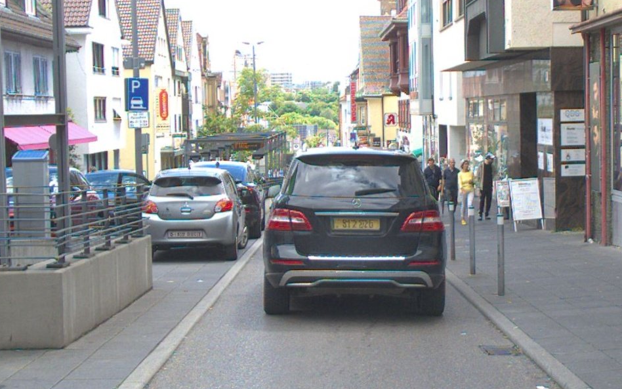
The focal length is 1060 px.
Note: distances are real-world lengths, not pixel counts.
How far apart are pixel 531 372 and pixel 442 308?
2.73m

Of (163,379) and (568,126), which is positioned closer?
(163,379)

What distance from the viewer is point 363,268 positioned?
403 inches

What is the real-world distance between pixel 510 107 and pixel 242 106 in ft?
106

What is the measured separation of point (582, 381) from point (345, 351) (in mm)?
2255

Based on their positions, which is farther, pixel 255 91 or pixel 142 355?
pixel 255 91

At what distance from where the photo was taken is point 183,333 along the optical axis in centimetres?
981

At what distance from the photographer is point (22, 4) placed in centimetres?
4489

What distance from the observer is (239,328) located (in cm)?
1026

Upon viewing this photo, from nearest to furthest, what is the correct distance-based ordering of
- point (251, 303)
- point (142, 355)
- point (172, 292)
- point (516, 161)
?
1. point (142, 355)
2. point (251, 303)
3. point (172, 292)
4. point (516, 161)

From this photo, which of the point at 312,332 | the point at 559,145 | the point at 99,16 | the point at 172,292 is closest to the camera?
the point at 312,332

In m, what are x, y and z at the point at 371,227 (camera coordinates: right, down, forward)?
(0.60, 0.31, 10.46)

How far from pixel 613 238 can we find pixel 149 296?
28.1 ft

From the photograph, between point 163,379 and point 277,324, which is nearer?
point 163,379

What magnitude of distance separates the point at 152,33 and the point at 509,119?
5086cm

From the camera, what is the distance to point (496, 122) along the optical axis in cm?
2892

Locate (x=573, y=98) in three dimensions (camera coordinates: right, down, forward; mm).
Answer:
(5431, -1907, 21763)

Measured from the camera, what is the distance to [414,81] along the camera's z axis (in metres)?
46.4

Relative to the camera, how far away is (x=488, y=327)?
34.0ft

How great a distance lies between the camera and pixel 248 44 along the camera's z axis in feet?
188

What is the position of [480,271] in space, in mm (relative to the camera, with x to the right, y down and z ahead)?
(2468, 1067, 15358)

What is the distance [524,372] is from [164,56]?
72.9m

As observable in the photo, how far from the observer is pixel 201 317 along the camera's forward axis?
10.8 metres
